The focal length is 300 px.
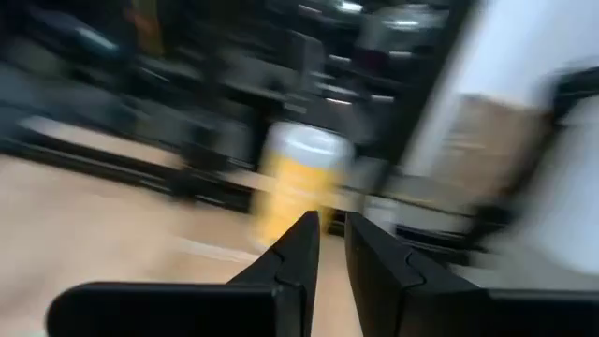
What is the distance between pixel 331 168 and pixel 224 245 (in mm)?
231

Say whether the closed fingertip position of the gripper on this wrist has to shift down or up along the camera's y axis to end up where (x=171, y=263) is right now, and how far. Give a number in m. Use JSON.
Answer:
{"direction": "down", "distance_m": 0.121}

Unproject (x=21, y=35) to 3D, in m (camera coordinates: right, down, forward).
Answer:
(-1.572, -0.762, 1.680)

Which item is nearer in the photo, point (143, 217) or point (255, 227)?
point (143, 217)

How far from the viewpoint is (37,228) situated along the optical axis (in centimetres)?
44.7

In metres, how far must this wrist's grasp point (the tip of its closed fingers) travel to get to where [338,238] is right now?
0.544

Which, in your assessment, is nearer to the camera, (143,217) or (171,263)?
(171,263)

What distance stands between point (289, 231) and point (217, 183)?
60.1 cm

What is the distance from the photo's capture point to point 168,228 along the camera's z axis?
0.521 metres

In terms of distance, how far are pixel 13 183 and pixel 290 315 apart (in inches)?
27.08

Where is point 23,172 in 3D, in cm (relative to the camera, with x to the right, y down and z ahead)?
(-50.8, 0.2, 54.6)

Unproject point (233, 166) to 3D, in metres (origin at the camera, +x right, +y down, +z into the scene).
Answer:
(-0.165, -0.013, 0.729)

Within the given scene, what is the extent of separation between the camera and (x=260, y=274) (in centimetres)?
6.2

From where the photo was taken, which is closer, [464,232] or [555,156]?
[555,156]

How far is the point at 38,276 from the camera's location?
38.4 centimetres

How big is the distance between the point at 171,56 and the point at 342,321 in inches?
38.03

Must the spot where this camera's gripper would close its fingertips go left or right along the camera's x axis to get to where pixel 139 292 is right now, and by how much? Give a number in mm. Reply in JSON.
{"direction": "left", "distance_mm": 29}

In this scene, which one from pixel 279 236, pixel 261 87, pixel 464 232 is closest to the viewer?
pixel 279 236

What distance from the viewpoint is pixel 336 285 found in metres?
0.515

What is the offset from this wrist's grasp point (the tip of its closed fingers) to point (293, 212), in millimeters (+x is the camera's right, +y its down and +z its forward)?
(-24, 47, 374)

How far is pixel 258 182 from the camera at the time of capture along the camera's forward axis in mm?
722

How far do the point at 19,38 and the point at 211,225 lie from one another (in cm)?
200.2

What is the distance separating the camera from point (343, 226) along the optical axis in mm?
656

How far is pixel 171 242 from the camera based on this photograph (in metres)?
0.495

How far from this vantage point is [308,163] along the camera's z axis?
448 mm

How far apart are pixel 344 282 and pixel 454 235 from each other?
13.14 inches

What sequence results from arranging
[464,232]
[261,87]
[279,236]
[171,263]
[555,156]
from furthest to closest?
1. [261,87]
2. [464,232]
3. [555,156]
4. [279,236]
5. [171,263]
